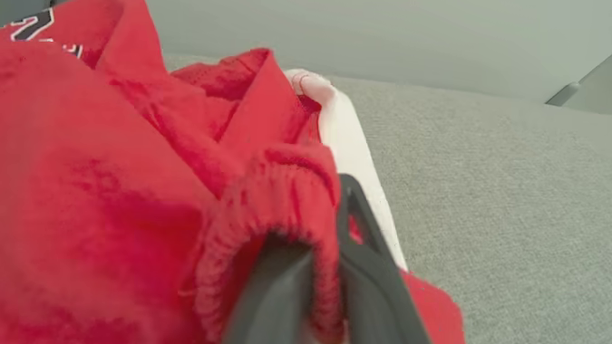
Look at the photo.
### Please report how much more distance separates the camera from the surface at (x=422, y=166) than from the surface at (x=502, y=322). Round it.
With the surface at (x=502, y=322) set to zero depth, the surface at (x=422, y=166) sits at 0.06 m.

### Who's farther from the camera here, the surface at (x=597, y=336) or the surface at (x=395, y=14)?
Of the pair the surface at (x=597, y=336) and the surface at (x=395, y=14), the one farther out is the surface at (x=395, y=14).

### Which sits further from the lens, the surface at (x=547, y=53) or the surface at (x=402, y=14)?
Between the surface at (x=402, y=14) and the surface at (x=547, y=53), the more distant from the lens is the surface at (x=547, y=53).

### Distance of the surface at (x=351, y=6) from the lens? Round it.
From the viewpoint of this photo, the surface at (x=351, y=6) is 0.58 m away.

